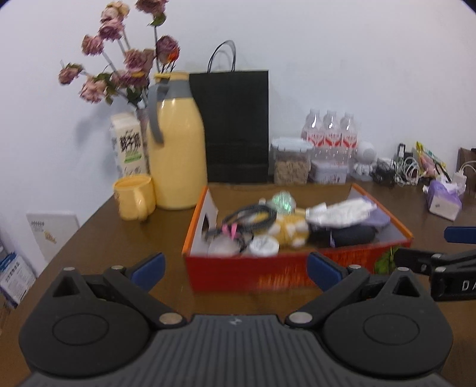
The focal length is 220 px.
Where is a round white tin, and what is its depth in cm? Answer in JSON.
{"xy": [263, 246], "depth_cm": 29.4}
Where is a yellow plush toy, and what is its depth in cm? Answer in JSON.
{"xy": [290, 231], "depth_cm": 34.7}
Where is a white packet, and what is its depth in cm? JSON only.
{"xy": [342, 211], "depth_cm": 30.8}
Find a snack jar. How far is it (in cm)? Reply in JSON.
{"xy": [291, 162], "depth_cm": 60.1}
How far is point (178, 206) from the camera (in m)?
0.508
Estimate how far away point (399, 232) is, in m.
0.283
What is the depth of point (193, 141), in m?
0.479
